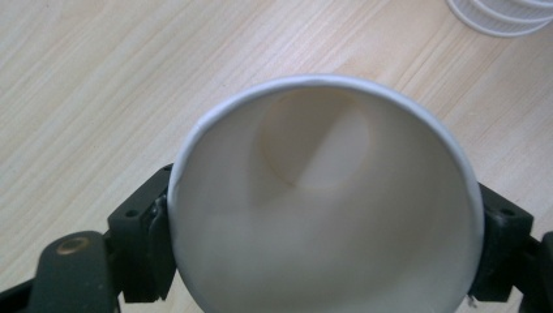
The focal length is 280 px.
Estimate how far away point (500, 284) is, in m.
0.068
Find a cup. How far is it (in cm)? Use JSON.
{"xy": [328, 215], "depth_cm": 12.9}
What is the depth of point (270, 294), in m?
0.095
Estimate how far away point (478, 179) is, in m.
0.174
